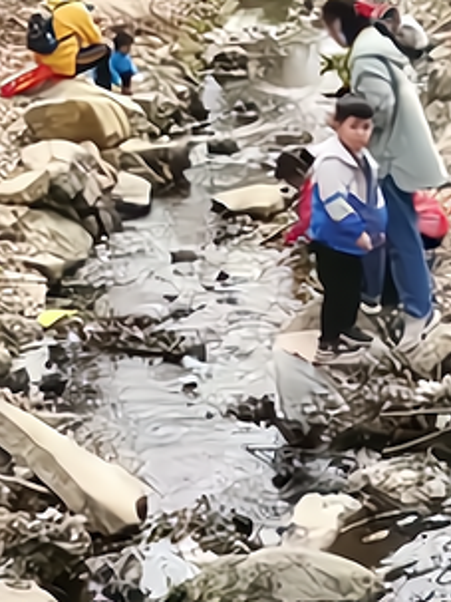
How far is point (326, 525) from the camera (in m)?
3.937
